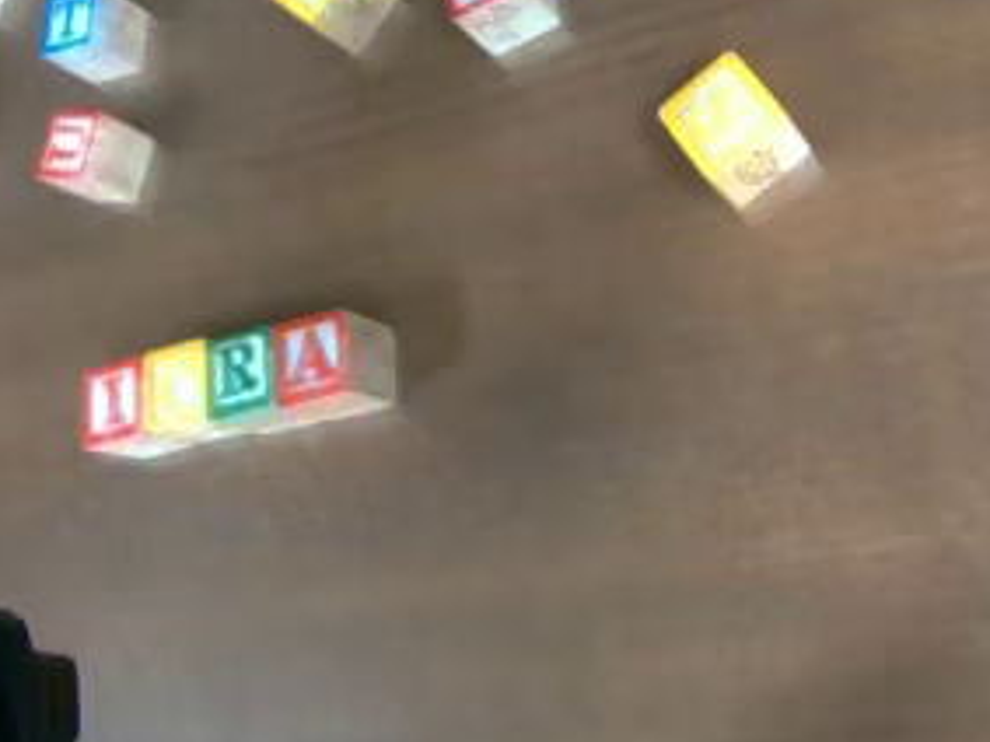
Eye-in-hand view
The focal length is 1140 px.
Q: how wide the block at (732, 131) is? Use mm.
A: approximately 29 mm
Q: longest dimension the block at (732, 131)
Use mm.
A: approximately 41 mm
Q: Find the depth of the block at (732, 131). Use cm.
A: approximately 34.4 cm
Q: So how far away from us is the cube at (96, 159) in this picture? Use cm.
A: approximately 46.4 cm
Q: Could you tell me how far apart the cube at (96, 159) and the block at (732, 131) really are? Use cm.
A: approximately 27.4 cm
